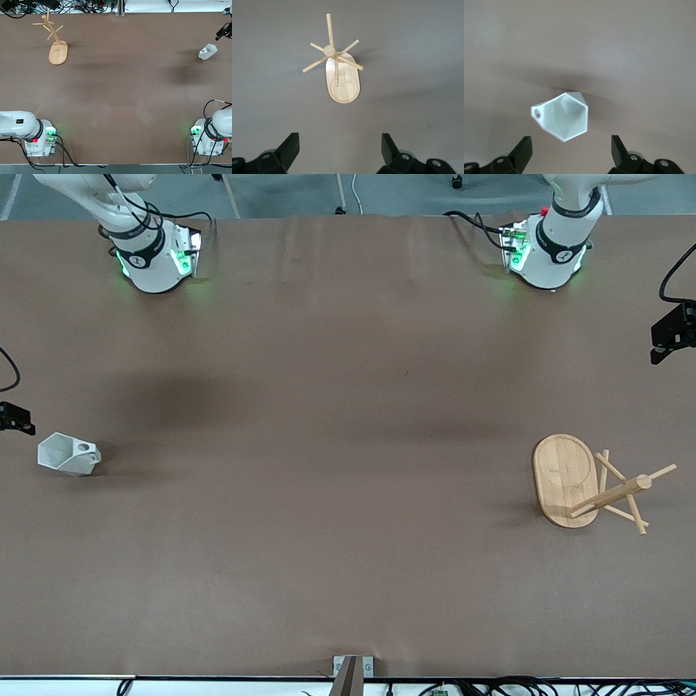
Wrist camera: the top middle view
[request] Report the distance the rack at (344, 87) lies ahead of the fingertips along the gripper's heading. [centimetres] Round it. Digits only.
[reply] 45
